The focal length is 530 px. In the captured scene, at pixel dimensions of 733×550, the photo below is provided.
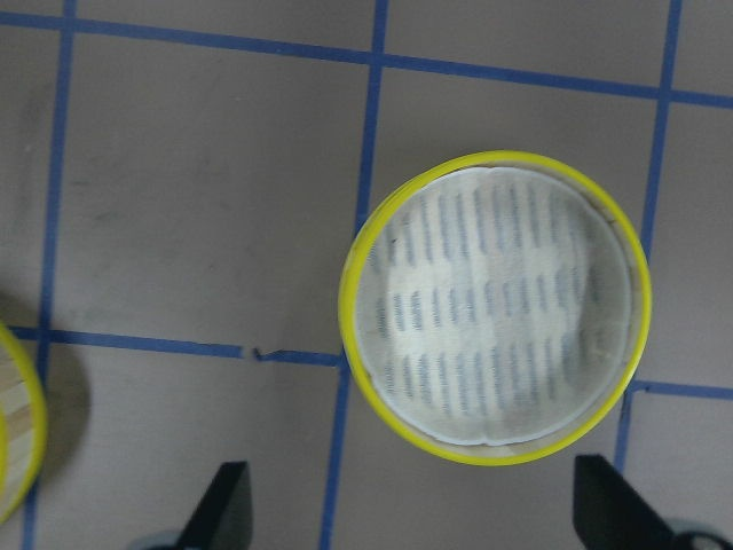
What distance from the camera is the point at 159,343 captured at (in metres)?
0.421

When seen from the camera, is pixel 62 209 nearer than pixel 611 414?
Yes

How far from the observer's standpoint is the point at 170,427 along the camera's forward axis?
0.426 m

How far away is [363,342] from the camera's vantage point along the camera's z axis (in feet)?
1.316

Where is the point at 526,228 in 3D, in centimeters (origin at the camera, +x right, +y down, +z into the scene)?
(11.7, -3.3, 40.5)

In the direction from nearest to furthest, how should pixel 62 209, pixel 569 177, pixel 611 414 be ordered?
pixel 569 177
pixel 62 209
pixel 611 414

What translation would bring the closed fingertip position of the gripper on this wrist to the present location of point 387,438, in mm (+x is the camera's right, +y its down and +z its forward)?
(1, 78, 278)

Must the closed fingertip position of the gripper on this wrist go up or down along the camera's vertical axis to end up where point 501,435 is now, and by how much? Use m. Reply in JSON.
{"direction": "down", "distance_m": 0.067}

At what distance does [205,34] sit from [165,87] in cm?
5.1

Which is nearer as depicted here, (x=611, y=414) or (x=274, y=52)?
(x=274, y=52)

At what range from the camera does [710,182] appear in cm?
43.5

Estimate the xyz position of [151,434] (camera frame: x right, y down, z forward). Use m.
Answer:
(-0.178, 0.131, 0.425)

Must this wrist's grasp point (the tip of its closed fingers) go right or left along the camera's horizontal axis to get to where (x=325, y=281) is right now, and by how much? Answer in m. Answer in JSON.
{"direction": "left", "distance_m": 0.049}

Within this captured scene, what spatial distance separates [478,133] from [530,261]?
0.111 m

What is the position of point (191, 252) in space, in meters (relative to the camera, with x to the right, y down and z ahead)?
(-0.144, -0.015, 0.418)

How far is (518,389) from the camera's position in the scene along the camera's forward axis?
0.418 m

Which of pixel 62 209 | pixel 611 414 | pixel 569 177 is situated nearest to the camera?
pixel 569 177

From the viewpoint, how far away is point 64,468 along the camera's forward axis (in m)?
0.422

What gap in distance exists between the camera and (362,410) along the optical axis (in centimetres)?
43.5

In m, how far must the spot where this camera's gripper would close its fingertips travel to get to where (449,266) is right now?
0.257

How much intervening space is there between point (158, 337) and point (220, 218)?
107mm

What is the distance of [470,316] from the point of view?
1.342ft

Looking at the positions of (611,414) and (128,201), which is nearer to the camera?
(128,201)

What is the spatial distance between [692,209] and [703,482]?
234 mm

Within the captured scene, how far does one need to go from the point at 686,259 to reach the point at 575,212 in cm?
11.8

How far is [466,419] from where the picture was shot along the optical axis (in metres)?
0.416

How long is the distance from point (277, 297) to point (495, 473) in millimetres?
233
